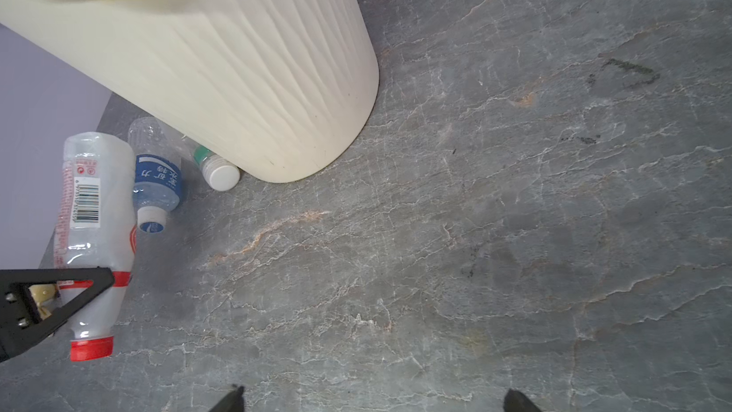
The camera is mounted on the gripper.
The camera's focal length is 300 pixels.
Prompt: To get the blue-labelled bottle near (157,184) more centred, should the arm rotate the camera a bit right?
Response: no

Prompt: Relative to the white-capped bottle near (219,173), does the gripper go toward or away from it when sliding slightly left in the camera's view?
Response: toward

